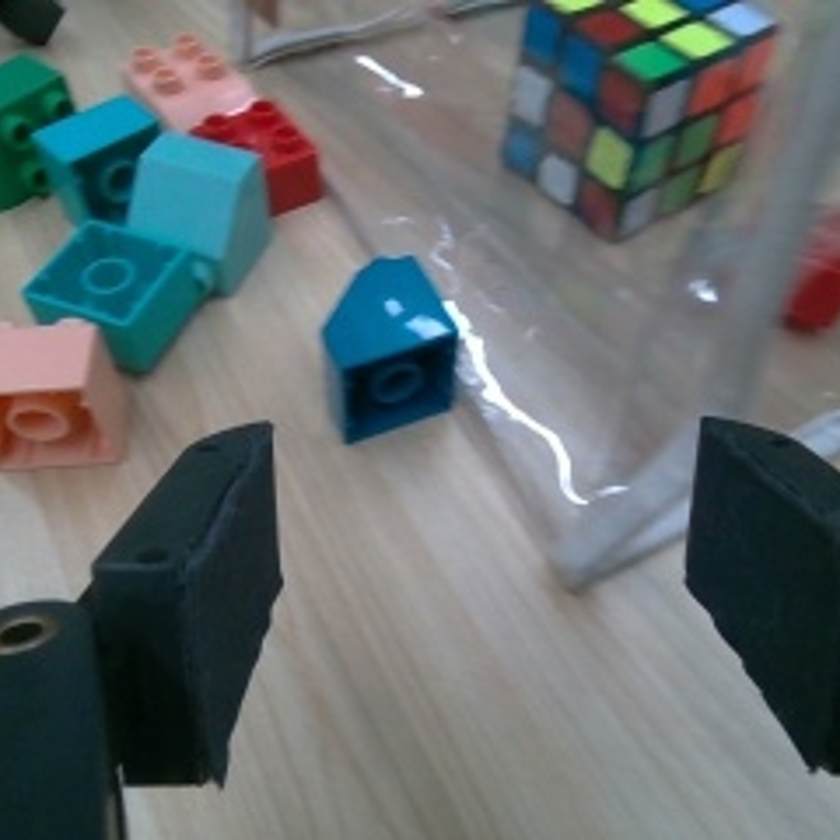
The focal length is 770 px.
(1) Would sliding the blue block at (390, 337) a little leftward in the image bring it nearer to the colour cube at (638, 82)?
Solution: no
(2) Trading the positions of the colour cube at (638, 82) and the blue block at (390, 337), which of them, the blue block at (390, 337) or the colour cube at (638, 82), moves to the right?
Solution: the blue block
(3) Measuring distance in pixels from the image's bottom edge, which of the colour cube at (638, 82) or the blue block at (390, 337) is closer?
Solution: the blue block
